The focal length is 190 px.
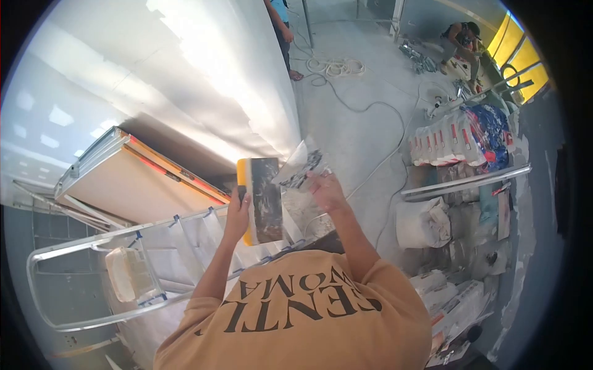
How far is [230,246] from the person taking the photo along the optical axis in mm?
461

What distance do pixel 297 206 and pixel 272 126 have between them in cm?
80.5

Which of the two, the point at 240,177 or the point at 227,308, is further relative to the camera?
the point at 240,177

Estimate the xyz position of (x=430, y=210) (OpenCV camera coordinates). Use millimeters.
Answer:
(1016, 127, 980)

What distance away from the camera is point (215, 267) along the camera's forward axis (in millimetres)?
442

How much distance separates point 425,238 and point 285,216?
1042 millimetres

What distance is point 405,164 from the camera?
1348 millimetres

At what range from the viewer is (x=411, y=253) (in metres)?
1.203

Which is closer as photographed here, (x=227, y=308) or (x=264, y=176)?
(x=227, y=308)

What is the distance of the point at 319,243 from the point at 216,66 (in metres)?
0.760

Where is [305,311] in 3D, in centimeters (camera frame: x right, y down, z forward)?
(4.5, 20.5, 27.6)

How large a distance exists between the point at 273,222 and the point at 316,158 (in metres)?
0.221

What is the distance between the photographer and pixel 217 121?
804 mm

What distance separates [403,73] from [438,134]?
1104 mm

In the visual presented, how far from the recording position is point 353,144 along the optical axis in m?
1.542

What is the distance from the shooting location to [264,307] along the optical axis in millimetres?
315

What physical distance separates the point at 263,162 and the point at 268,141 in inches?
24.80

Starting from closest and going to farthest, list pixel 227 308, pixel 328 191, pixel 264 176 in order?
pixel 227 308 < pixel 328 191 < pixel 264 176

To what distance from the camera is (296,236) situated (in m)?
1.340

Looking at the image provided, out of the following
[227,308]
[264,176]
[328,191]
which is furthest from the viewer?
[264,176]

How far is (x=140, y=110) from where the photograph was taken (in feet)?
1.875

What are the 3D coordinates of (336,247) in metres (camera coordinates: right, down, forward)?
(0.218, 0.215, 0.680)

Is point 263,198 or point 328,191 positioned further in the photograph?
point 263,198
